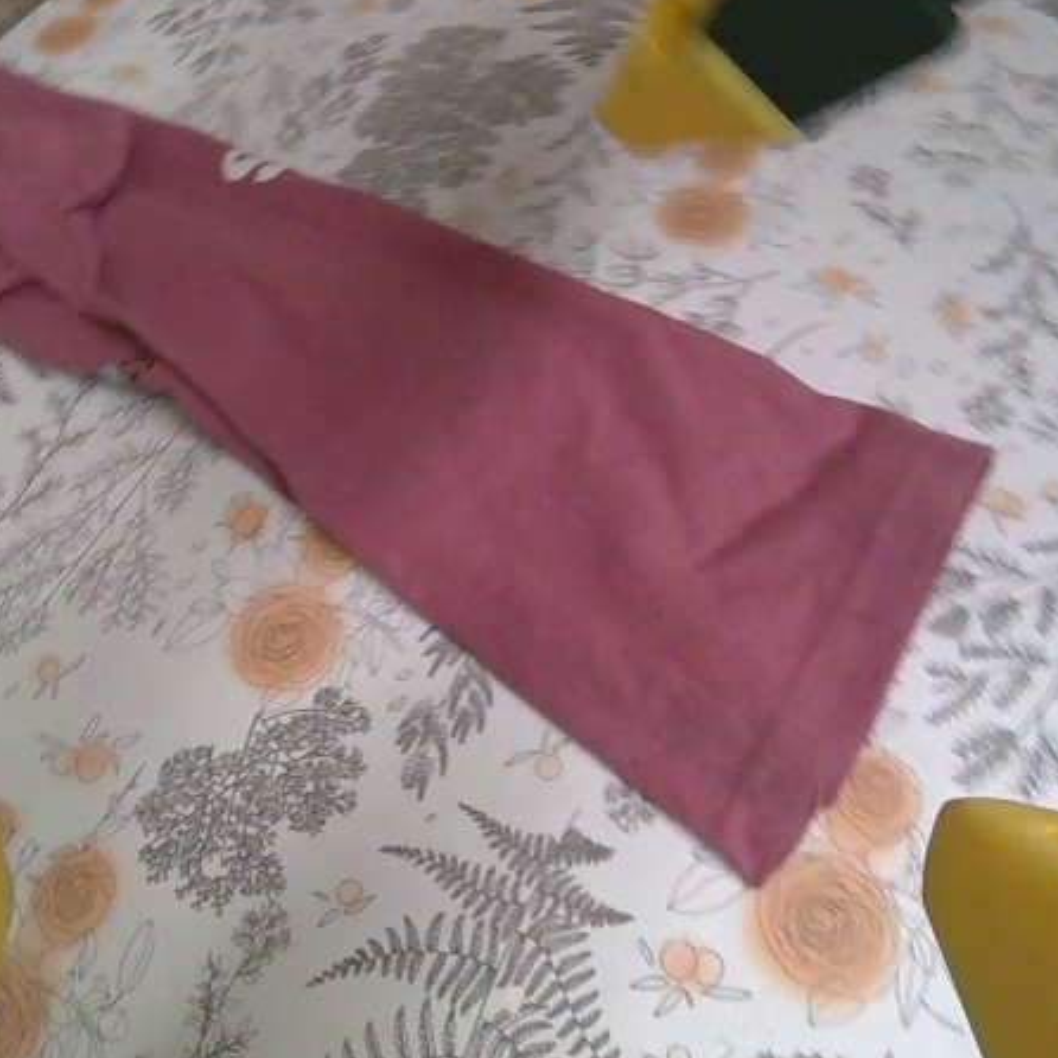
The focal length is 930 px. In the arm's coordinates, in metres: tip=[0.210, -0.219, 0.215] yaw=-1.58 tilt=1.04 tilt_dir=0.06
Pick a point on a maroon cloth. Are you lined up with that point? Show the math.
Maroon cloth: pixel (689, 546)
Spot straight below the gripper: (552, 1015)
Offset right in the image: about 0.058 m
Offset up in the image: about 0.144 m
Image right, in the arm's axes = (cos(yaw), sin(yaw)) = (cos(-1.58), sin(-1.58)) = (-0.009, -1.000)
Image up, in the arm's axes = (-sin(yaw), cos(yaw)) = (1.000, -0.009)
Move = offset right * image right + offset up * image up = 0.058 * (-0.009, -1.000) + 0.144 * (1.000, -0.009) = (0.143, -0.059) m
New position = tip + move = (0.210, -0.219) + (0.143, -0.059) = (0.353, -0.278) m
Distance to move = sqrt(0.143^2 + (-0.059)^2) = 0.155 m
Lined up (within 0.02 m)? 0.155 >= 0.02, so no
